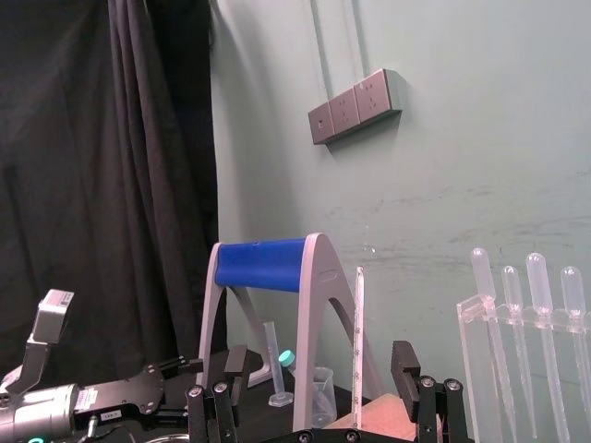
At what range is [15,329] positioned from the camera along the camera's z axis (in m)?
1.079

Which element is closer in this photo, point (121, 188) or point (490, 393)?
point (490, 393)

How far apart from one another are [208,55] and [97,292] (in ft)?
3.061

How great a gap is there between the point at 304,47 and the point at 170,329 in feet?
2.991

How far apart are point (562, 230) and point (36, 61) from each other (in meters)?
1.453

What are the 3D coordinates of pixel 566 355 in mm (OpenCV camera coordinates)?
(414, 199, 558)

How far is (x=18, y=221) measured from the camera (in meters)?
1.092

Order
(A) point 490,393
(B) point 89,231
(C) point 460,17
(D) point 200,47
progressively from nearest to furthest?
1. (A) point 490,393
2. (C) point 460,17
3. (B) point 89,231
4. (D) point 200,47

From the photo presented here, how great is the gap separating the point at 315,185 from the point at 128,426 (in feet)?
2.289

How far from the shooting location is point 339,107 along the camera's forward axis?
0.850m

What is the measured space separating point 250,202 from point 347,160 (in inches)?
20.45

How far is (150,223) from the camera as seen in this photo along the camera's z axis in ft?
3.537

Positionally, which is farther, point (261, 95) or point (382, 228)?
point (261, 95)

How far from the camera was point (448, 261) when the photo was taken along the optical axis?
0.716m

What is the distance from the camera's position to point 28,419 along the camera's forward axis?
14.96 inches

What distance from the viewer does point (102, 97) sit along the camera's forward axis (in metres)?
1.206

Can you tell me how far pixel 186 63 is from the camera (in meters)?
1.319

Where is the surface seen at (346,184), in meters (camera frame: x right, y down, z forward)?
(0.120, -0.109, 0.918)

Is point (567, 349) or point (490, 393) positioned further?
point (567, 349)

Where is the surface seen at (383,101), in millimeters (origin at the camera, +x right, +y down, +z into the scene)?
(174, -258, 744)

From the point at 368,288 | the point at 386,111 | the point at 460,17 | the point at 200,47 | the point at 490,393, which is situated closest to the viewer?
the point at 490,393

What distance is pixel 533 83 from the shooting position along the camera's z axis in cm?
55.7

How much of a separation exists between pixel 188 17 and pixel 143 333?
1118 mm
